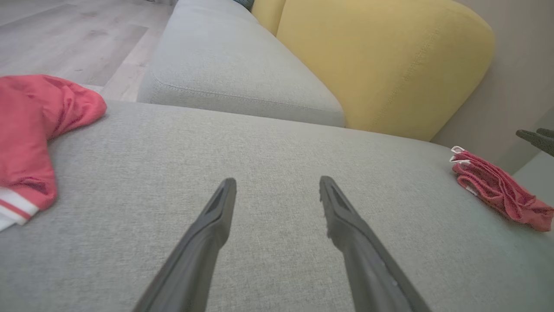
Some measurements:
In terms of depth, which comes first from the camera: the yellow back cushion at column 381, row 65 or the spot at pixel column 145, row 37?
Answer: The yellow back cushion at column 381, row 65, I think.
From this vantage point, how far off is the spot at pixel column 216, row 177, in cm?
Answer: Roughly 22.2cm from the viewpoint.
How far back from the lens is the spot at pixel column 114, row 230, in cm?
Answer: Roughly 15.5cm from the viewpoint.
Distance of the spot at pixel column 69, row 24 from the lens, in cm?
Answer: 138.1cm from the camera.
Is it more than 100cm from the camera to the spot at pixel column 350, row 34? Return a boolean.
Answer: False
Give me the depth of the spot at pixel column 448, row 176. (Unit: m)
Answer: Roughly 0.395m.
